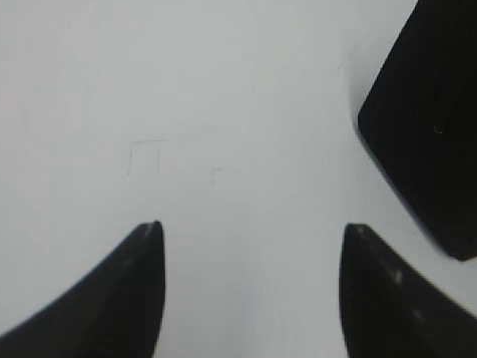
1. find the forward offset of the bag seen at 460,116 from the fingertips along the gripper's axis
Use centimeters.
19.7 cm
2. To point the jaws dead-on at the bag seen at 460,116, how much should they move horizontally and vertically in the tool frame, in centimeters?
right by 13.4 cm, down by 3.1 cm
